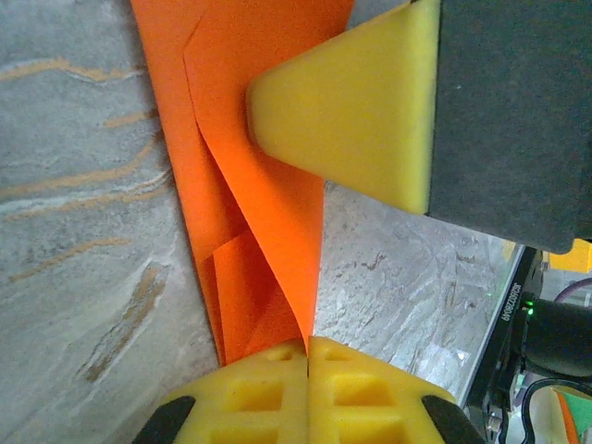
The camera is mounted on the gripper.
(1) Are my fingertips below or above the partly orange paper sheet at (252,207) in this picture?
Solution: In the picture, the fingertips are below the partly orange paper sheet at (252,207).
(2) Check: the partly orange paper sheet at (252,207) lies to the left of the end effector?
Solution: Yes
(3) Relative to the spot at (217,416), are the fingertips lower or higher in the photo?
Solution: The fingertips are higher in the photo.
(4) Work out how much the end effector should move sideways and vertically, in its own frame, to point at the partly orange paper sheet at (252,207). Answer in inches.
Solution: Go 0.5 inches left and 1.5 inches up.
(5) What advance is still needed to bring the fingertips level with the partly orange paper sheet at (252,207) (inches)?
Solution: Looks like 0.3 inches.
